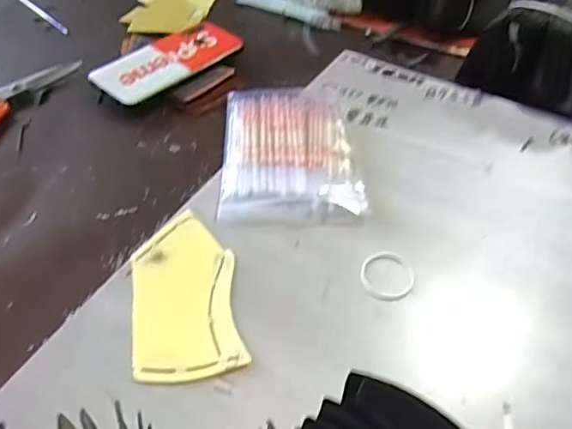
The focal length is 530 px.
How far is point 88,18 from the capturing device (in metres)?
0.678

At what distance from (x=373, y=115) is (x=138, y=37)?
0.948 ft

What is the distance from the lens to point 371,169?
475mm

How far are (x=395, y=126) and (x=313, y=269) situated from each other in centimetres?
20.7

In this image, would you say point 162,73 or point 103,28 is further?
point 103,28

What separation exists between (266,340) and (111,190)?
0.204m

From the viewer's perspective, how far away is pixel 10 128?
1.712 ft

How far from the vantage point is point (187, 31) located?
615 mm

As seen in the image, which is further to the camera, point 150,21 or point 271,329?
point 150,21

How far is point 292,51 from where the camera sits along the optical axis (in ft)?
2.078

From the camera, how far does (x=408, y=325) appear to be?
37.5 cm

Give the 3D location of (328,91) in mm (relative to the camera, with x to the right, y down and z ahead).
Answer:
(47, -134, 571)

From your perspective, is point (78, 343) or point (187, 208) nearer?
point (78, 343)

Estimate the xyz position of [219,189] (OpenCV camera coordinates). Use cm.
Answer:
(-5.8, -2.2, 45.7)

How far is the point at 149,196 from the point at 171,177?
0.095 ft

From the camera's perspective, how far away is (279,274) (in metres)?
0.401

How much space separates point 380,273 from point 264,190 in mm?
121

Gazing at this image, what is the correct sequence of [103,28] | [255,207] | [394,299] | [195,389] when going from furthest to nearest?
[103,28] > [255,207] > [394,299] > [195,389]

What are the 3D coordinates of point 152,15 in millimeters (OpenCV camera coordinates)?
(-174, -260, 688)

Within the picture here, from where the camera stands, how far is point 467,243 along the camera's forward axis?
428mm

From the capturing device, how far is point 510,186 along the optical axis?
0.471m

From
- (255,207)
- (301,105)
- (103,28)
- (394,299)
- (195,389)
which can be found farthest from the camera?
(103,28)

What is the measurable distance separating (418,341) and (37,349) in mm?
260
